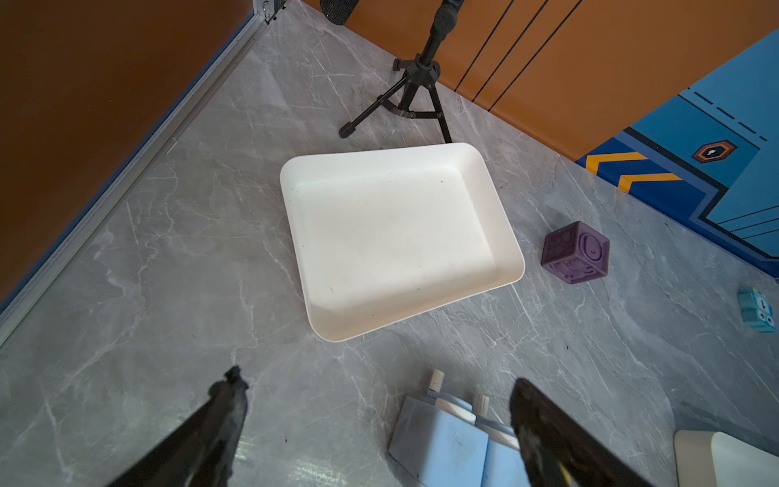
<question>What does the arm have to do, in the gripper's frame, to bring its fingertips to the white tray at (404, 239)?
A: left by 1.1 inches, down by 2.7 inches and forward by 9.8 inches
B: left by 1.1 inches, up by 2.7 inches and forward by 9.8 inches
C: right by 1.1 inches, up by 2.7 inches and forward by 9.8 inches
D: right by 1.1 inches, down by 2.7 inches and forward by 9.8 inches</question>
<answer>D</answer>
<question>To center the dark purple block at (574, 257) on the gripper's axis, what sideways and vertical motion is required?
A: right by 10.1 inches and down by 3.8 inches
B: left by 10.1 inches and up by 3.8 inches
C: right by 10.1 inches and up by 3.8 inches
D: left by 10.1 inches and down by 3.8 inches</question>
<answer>A</answer>
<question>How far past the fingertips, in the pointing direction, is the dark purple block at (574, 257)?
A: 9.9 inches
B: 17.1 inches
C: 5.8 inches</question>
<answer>A</answer>
